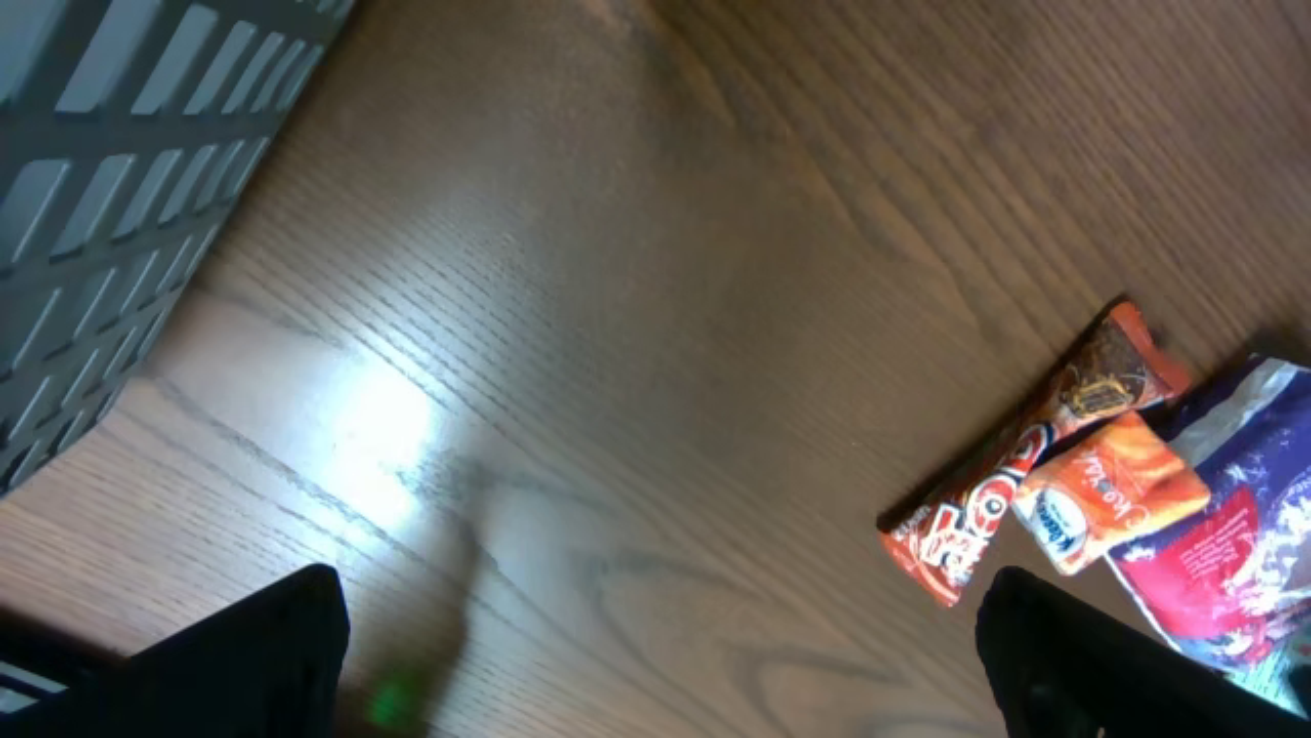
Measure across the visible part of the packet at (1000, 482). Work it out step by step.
True size: about 16.9 cm
Opposite edges: (906, 570), (1151, 343)
Size in pixels = sqrt((1151 - 906)^2 + (570 - 343)^2) = 334 px
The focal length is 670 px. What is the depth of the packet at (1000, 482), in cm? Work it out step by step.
Distance = focal length * true size / size in pixels = 670 * 16.9 / 334 = 33.9 cm
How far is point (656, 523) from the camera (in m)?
0.347
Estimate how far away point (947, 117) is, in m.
0.304
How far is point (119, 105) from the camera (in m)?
0.130
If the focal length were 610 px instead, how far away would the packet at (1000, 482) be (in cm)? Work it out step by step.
Distance = focal length * true size / size in pixels = 610 * 16.9 / 334 = 30.9 cm
